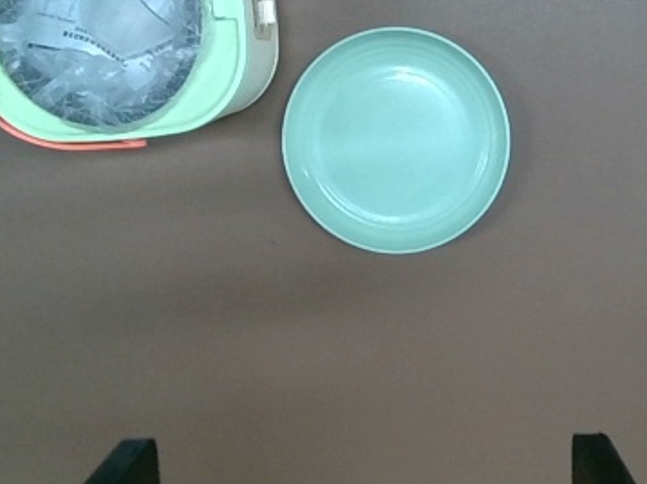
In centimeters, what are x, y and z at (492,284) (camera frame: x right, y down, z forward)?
(15.8, 4.0, 64.1)

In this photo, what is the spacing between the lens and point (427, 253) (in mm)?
643

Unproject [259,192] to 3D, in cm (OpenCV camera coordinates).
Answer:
(-5.7, -4.6, 65.4)

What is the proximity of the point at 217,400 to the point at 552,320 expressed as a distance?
33.5 cm

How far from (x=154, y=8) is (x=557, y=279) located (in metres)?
0.414

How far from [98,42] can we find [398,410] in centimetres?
43.3

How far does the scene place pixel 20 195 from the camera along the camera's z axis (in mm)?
694

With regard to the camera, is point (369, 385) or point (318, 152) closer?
point (318, 152)

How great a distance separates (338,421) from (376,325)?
10.8 centimetres

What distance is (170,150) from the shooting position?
658mm

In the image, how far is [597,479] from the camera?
11.6 centimetres

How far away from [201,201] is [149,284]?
0.099m

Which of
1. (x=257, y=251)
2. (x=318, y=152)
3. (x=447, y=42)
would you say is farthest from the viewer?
(x=257, y=251)

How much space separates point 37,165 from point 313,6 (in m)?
0.299

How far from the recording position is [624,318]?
62.8 centimetres

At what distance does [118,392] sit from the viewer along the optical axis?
732 millimetres

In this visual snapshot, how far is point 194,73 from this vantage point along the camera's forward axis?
17.76 inches

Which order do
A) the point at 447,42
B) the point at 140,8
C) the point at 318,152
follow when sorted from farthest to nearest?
the point at 318,152, the point at 447,42, the point at 140,8

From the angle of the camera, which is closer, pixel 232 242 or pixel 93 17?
pixel 93 17

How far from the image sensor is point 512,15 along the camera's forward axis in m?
0.575

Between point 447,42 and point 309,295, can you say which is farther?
point 309,295

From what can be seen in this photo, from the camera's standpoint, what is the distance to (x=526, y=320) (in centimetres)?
64.4

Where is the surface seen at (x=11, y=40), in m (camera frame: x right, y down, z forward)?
(-0.195, -0.128, 0.457)
